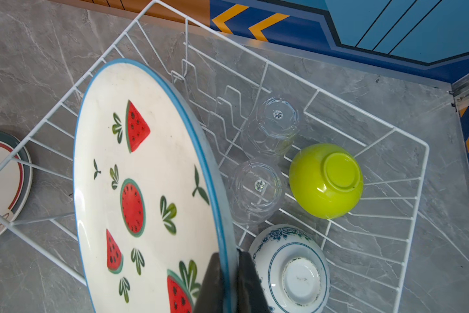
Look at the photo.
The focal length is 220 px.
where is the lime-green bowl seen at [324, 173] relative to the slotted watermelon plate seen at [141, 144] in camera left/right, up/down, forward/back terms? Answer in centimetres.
right by 18.8 / down by 4.1 / forward by 15.3

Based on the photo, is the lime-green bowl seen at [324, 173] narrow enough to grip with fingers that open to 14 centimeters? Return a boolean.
True

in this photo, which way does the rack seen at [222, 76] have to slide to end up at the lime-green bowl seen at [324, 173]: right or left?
right

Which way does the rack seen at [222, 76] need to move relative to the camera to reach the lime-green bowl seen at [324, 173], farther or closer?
closer

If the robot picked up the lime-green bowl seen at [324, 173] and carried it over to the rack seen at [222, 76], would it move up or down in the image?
up

